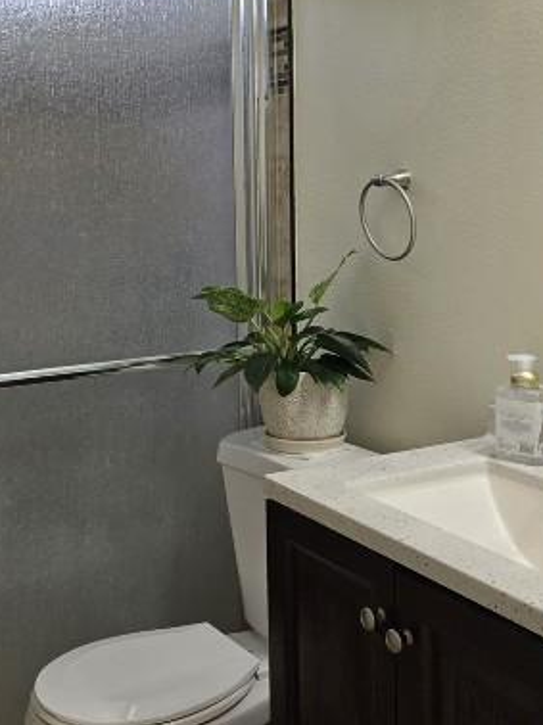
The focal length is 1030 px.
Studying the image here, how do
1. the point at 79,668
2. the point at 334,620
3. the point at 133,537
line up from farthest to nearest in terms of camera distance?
the point at 133,537 → the point at 79,668 → the point at 334,620

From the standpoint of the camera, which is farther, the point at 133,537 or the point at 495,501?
the point at 133,537

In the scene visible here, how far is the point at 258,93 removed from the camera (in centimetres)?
244

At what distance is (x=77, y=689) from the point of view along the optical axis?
192cm

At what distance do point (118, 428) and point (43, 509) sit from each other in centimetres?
24

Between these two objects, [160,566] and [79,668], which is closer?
[79,668]

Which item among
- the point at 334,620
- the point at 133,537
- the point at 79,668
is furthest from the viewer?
the point at 133,537

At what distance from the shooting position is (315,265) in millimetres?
2420

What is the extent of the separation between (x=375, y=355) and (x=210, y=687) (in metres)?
0.75

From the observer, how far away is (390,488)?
5.44ft

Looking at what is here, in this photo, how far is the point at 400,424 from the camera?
219 cm

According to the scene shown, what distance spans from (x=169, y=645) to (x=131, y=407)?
1.73 feet

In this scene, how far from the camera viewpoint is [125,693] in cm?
191

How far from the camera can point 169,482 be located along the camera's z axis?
2.42 m

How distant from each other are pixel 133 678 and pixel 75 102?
1163 millimetres

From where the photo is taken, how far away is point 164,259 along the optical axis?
2340 millimetres

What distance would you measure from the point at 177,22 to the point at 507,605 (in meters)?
1.58

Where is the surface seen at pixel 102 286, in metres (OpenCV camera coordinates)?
(-0.37, -0.17, 2.25)

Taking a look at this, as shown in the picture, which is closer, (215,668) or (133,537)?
(215,668)

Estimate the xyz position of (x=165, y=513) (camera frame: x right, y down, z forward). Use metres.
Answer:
(-0.25, 0.34, 2.42)

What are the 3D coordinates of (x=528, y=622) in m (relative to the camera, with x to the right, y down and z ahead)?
(0.28, 0.28, 1.19)

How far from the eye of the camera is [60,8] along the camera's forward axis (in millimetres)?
2105

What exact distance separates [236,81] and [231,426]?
83cm
